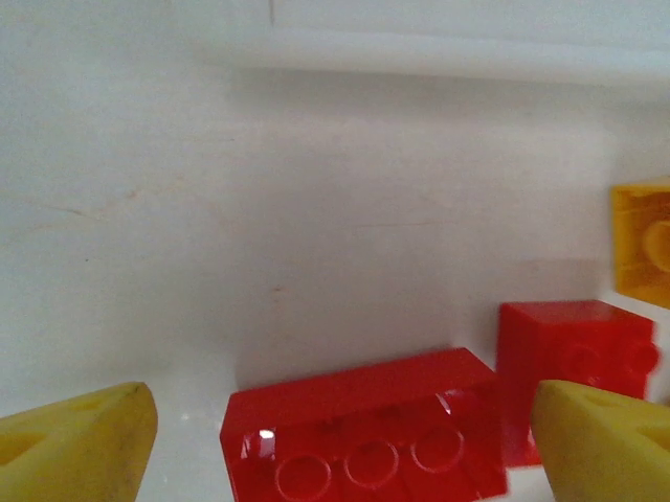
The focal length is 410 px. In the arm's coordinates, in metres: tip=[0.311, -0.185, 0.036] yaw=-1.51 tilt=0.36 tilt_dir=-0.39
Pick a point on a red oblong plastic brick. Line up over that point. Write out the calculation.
Red oblong plastic brick: pixel (366, 424)
Spot straight below the gripper: (342, 403)
Error right in the picture ≈ 0.005 m
Error up in the picture ≈ -0.004 m
Picture right, in the arm's axes = (cos(yaw), sin(yaw)) = (cos(-1.51), sin(-1.51)) = (0.061, -0.998)
Picture up, in the arm's axes = (-sin(yaw), cos(yaw)) = (0.998, 0.061)
Move = error right · picture right + error up · picture up = 0.005 · (0.061, -0.998) + (-0.004) · (0.998, 0.061) = (-0.004, -0.005) m
Goal = tip + move = (0.311, -0.185) + (-0.004, -0.005) = (0.307, -0.190) m
Length of the move = √((-0.004)² + (-0.005)²) = 0.006 m
Already lined up (within 0.02 m)? 0.006 < 0.02, so yes
